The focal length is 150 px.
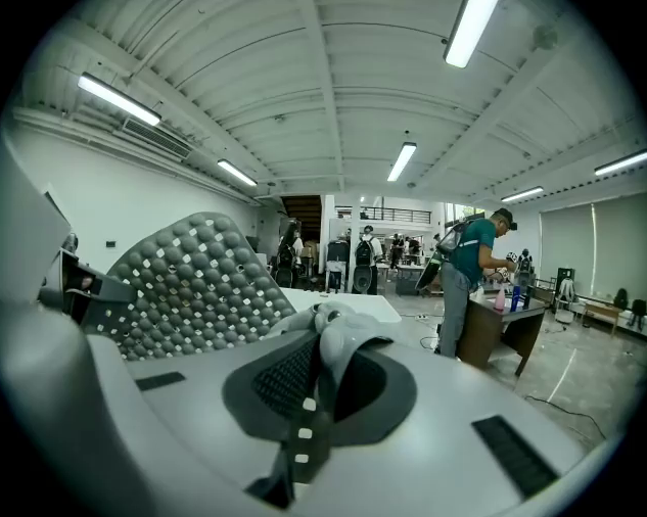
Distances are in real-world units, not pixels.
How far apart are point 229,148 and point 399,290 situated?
484.6 centimetres

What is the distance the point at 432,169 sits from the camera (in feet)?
7.740

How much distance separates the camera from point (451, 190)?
3201 mm

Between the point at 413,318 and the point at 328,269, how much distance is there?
205.7 cm

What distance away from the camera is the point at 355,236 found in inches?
154.61

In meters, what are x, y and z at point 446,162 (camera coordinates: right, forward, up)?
(2.054, 1.903, 1.588)

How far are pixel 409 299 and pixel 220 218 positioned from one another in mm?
4018

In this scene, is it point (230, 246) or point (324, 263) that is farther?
point (324, 263)

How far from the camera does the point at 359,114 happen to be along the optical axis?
1.494 meters

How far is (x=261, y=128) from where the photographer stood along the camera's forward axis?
1.750 metres

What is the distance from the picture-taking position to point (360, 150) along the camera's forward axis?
2304mm

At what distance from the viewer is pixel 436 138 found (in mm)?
1603

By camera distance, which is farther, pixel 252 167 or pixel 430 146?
pixel 252 167

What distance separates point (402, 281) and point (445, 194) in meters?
2.702

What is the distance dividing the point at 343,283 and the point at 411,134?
3.145 m

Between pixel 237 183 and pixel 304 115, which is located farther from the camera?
pixel 237 183

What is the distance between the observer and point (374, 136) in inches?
73.97

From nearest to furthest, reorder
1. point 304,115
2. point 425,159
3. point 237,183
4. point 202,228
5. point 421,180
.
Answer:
point 202,228 → point 304,115 → point 425,159 → point 421,180 → point 237,183

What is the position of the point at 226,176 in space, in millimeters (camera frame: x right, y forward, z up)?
(-2424, 3179, 2040)

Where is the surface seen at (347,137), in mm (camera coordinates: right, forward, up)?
(362, 1981, 1863)

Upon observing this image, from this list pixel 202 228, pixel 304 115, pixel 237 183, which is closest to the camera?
pixel 202 228

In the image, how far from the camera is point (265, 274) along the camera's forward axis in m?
0.243

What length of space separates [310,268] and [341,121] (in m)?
3.219
